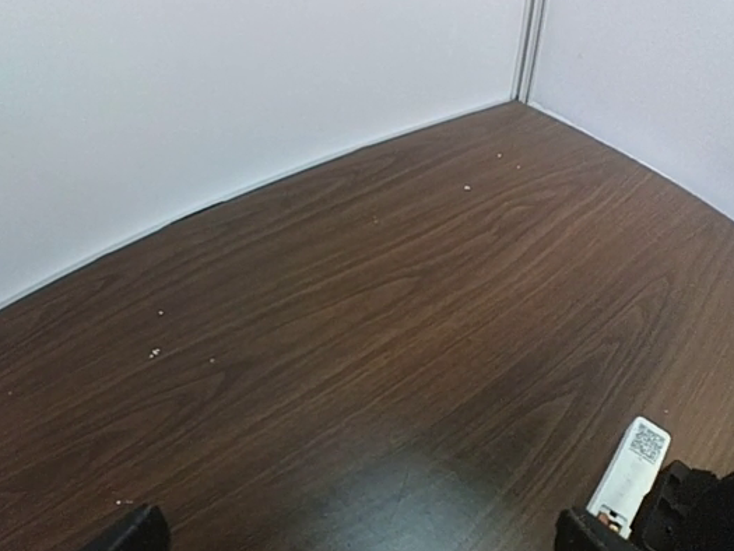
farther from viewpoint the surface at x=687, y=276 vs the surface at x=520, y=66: the surface at x=520, y=66
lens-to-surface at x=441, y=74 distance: 70.1 cm
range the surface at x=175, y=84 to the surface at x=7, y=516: 45.1 cm
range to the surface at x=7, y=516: 25.9 cm
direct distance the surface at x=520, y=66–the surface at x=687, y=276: 52.9 cm
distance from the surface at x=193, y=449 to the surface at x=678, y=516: 32.2 cm
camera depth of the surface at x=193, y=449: 32.1 cm
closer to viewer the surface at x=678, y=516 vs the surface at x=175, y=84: the surface at x=678, y=516
